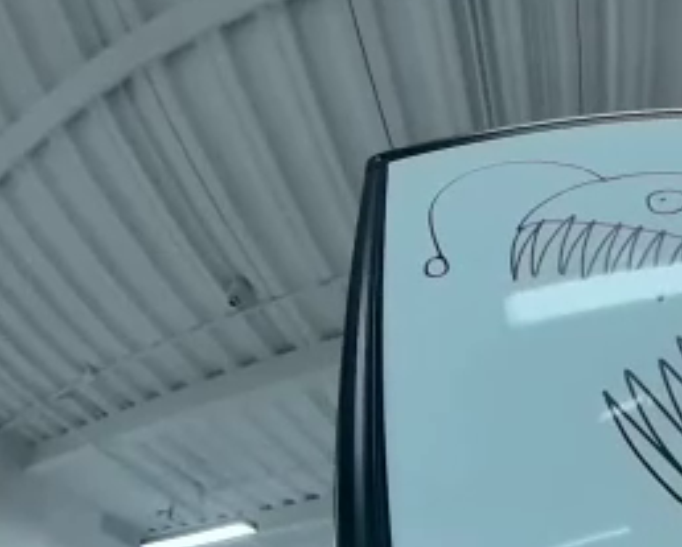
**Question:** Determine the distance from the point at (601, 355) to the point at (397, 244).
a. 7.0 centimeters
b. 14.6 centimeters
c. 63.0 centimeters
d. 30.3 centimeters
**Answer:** b

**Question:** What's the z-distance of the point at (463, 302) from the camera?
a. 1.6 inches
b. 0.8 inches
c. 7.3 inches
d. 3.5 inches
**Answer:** c

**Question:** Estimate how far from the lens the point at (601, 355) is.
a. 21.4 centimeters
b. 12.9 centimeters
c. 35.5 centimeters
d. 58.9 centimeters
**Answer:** b

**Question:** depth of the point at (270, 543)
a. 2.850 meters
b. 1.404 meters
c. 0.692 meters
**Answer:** a

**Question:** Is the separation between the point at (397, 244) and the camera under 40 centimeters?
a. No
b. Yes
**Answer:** b

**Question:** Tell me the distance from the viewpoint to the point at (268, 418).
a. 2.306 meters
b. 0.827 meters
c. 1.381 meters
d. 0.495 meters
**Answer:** a

